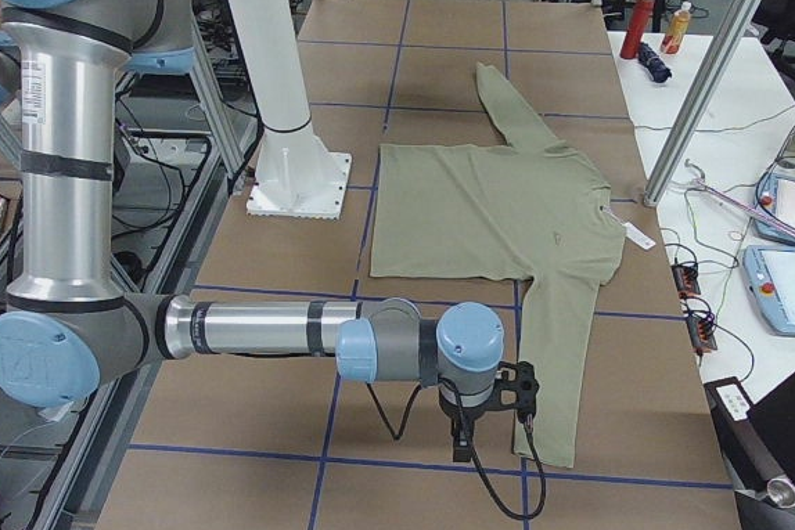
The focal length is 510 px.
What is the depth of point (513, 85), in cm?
179.1
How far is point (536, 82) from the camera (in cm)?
180.7
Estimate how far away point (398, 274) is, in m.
1.287
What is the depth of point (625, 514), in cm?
96.0
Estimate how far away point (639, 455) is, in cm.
102.6
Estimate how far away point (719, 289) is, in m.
1.388
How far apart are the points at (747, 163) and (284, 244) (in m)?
1.527
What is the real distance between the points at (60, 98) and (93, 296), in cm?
21.1
